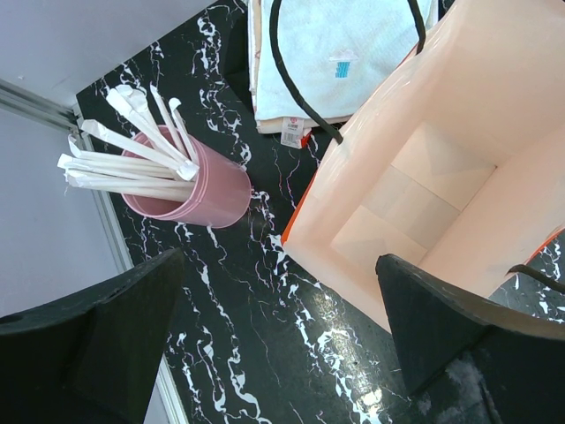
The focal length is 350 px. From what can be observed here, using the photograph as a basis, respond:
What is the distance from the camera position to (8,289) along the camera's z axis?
42.1cm

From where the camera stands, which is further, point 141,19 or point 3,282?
point 141,19

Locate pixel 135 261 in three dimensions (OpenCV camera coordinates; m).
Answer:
(-0.239, 0.074, 0.553)

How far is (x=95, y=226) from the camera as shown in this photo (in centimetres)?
59.9

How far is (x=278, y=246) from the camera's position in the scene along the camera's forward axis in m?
0.49

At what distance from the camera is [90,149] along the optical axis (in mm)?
609

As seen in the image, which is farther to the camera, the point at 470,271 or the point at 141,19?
the point at 141,19

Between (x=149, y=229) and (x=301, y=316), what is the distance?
0.28 metres

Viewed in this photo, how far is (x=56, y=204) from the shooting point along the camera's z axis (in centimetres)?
54.4

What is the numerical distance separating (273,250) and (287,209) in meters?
0.06

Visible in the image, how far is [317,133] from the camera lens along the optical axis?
0.50m

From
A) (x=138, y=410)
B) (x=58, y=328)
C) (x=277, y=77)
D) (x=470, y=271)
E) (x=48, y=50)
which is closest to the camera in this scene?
(x=58, y=328)

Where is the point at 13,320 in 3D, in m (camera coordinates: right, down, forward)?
(-0.057, 0.022, 0.072)

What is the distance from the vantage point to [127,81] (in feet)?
1.95

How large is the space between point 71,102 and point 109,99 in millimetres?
376

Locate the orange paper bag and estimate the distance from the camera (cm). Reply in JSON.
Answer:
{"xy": [424, 177], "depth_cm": 45.1}

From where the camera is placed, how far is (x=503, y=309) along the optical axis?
8.7cm

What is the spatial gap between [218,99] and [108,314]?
0.51 m
